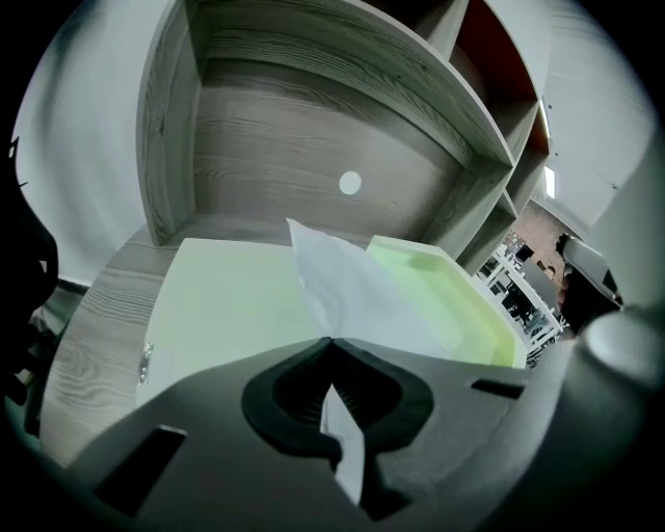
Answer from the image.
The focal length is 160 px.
### Which is more close to camera, the spot at pixel [472, 234] or the spot at pixel [323, 160]?
The spot at pixel [323, 160].

### Is the spot at pixel [326, 150] more than 200 millimeters from where the picture was taken? Return a boolean.
True

### Depth to the spot at pixel [266, 208], please. In millimetres, please. A rough figure will do.
Around 301 millimeters.

### Which is farther from the spot the photo was taken from, the spot at pixel [413, 195] or the spot at pixel [307, 192]?
The spot at pixel [413, 195].

### need distance the spot at pixel [257, 221] to the spot at pixel [472, 234]
In millimetres, please. A rough figure will do.
Around 515 millimeters.

### What's the distance from my viewpoint to the spot at pixel [257, 221] in millimetres? A rough figure will do.
Around 313 millimeters.

